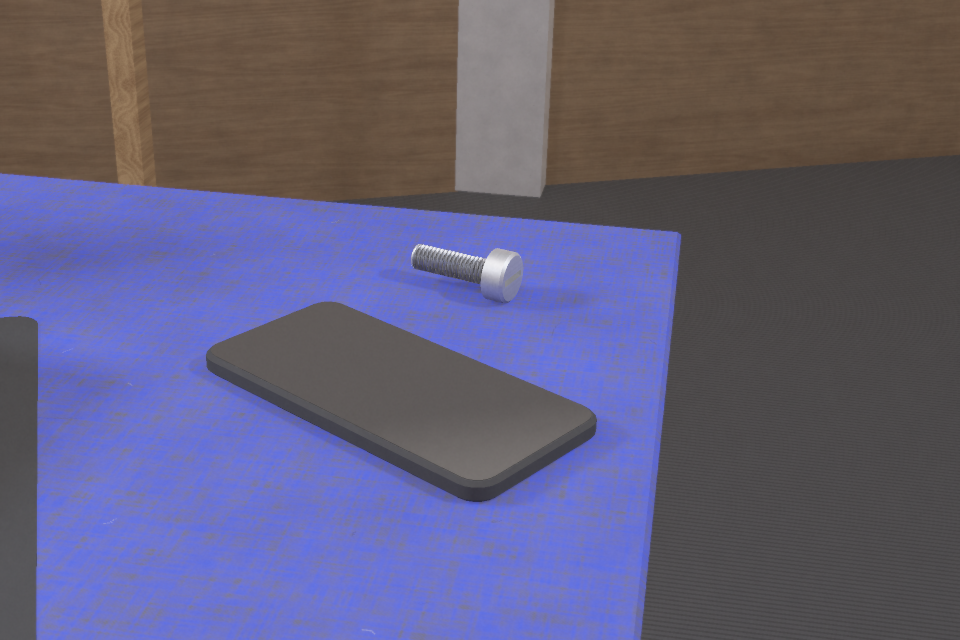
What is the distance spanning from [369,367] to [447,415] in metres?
0.047

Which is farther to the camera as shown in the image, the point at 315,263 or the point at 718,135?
the point at 718,135

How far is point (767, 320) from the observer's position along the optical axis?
8.690 feet

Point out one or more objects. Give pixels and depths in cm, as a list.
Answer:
- phone [405,398]: 49.1 cm

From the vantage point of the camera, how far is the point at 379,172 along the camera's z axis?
3192 mm

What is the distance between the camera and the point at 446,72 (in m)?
3.134

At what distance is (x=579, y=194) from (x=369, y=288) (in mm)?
2705

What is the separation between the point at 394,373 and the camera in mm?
509

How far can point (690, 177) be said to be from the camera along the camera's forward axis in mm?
3408

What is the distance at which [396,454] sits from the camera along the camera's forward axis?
46.0cm

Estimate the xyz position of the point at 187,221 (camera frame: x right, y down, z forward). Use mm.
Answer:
(-145, -49, 666)

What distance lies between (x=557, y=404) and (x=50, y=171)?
106.07 inches

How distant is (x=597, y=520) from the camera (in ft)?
1.436

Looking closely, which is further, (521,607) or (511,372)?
(511,372)

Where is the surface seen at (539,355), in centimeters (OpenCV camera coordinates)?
(2.4, 1.4, 54.4)

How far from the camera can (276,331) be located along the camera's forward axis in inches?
21.21
